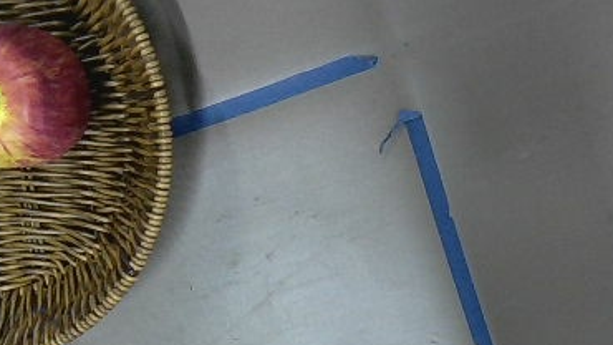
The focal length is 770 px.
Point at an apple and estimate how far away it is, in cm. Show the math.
Location: (5, 90)
Endpoints: (5, 24), (5, 166)
Apparent size = 166 - 24 = 142 px
Actual size ~ 6.6 cm
Distance = focal length * actual size / apparent size = 770 * 6.6 / 142 = 35.8 cm
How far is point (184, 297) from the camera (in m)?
0.433
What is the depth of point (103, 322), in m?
0.439
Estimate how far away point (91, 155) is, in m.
0.411
